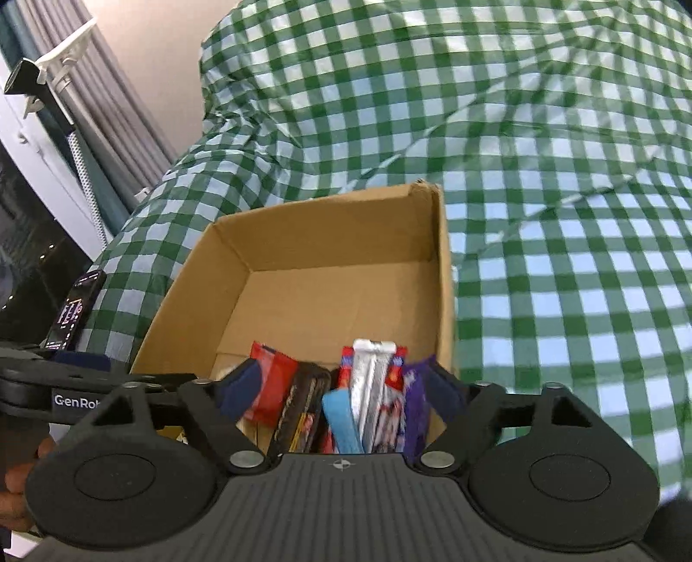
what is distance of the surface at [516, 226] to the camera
~38.1 cm.
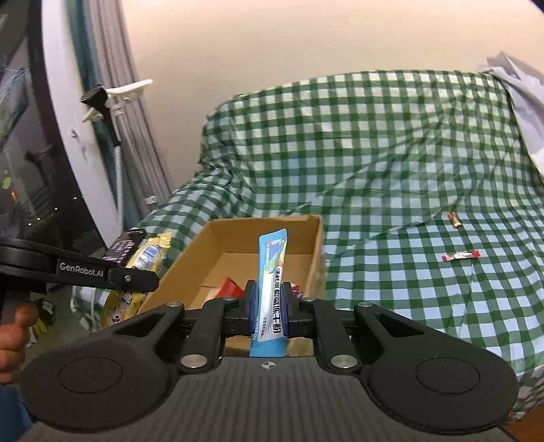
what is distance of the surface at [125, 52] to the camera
~84.5 cm.
